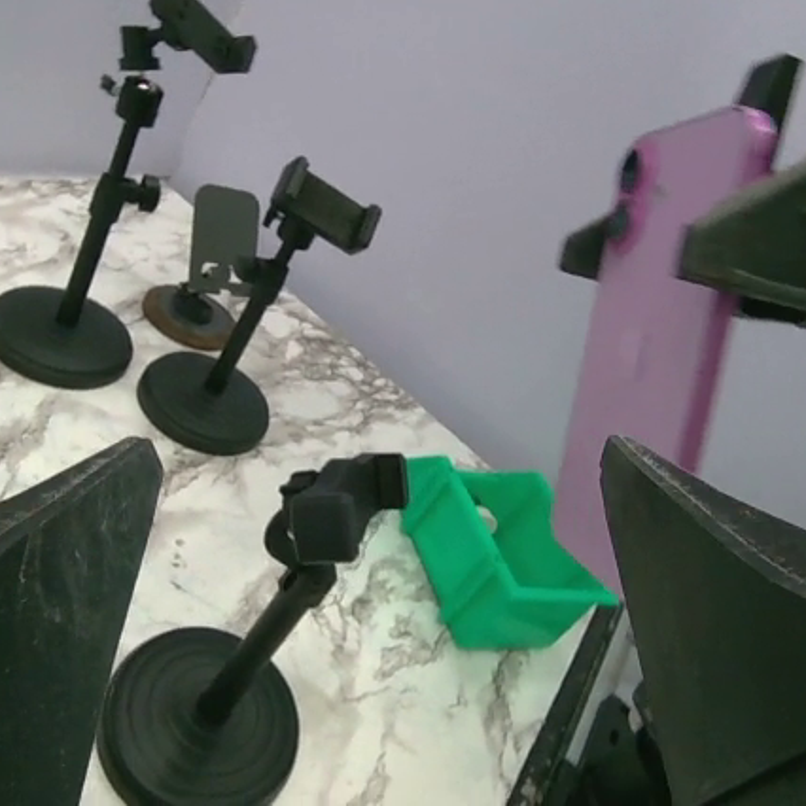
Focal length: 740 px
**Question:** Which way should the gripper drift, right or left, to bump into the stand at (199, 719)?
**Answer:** left

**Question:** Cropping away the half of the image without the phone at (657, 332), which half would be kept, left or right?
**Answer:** right

